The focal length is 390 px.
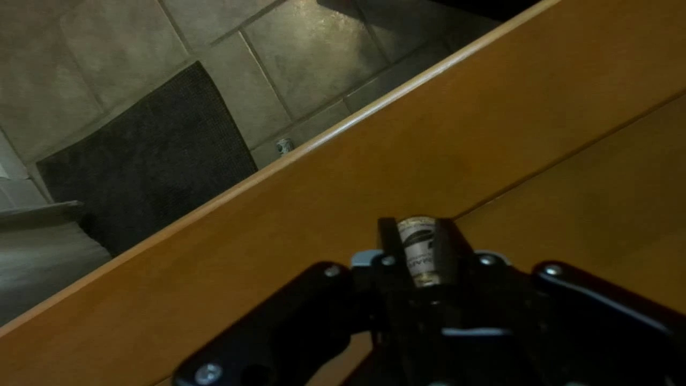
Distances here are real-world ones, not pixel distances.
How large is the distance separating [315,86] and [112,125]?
2.015 ft

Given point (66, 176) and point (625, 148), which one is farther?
point (66, 176)

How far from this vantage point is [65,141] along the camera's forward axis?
117.5 cm

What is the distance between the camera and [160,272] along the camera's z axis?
0.861 feet

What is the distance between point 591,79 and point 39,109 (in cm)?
142.8

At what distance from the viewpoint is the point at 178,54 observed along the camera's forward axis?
3.693ft

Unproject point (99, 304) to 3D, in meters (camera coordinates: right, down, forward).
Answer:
(-0.168, 0.074, 0.268)

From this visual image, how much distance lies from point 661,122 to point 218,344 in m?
0.266

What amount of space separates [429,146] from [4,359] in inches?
12.97

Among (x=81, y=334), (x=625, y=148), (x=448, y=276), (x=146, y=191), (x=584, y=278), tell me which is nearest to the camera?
(x=584, y=278)

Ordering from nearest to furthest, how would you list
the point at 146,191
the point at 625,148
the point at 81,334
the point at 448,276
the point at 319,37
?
the point at 448,276
the point at 625,148
the point at 81,334
the point at 319,37
the point at 146,191

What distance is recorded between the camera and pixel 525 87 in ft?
0.761

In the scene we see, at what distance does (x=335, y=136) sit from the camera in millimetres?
243

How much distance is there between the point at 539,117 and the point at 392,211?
0.104m

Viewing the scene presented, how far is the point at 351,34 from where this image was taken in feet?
3.572

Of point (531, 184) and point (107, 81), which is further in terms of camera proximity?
point (107, 81)

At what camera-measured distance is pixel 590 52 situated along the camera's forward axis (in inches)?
8.95

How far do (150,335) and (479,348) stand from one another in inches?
9.79

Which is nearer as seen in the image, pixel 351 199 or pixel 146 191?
pixel 351 199

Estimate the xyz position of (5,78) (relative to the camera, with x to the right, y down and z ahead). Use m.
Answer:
(-1.016, -0.350, 1.175)

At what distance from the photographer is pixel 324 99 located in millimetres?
1107

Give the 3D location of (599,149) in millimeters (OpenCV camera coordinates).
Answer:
(151, -28, 234)

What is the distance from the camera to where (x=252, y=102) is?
3.687 ft
